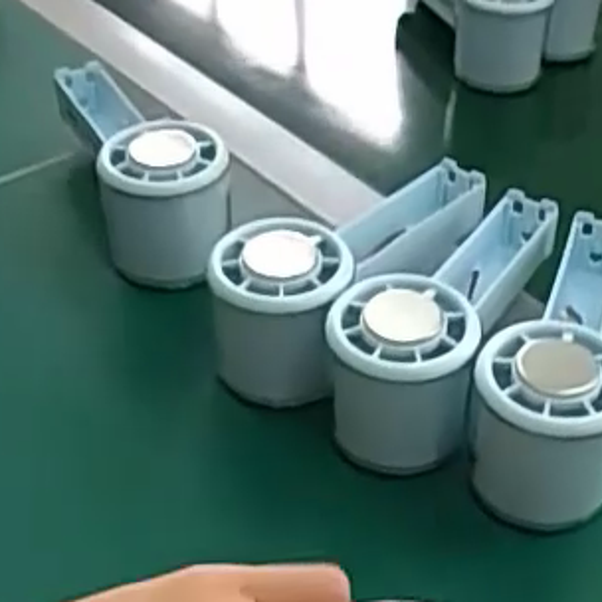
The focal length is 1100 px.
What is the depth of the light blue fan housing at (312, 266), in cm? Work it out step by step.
Opposite edges: (209, 290), (484, 203)
Real span ≈ 12.6 cm
Span in the image = √((484 - 209)² + (290 - 203)²) = 288 px
Depth = focal length × real span / span in the image = 1100 × 12.6 / 288 = 48.1 cm
